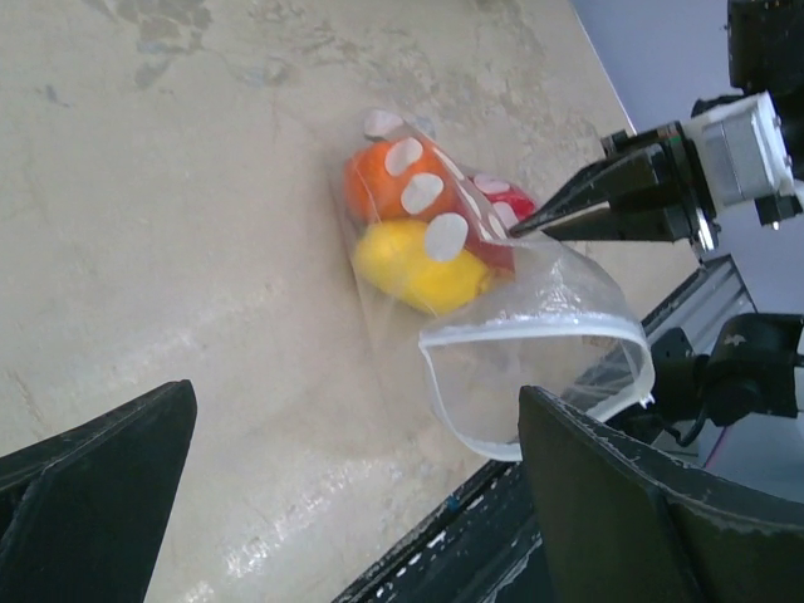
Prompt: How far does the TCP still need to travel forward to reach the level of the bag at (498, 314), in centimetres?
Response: That'd be 10.2 centimetres.

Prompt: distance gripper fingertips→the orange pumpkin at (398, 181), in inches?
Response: Around 9.4 inches, I'd say.

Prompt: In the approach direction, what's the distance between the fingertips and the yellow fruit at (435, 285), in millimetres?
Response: About 191 millimetres along the axis.

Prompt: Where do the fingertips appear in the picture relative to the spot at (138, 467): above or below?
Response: The fingertips appear above the spot at (138, 467) in the picture.

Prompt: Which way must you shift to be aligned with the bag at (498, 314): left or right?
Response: Right, I think.

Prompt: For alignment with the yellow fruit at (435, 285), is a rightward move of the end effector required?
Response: yes

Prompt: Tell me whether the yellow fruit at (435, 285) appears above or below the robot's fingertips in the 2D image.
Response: In the 2D image, the yellow fruit at (435, 285) is above the robot's fingertips.

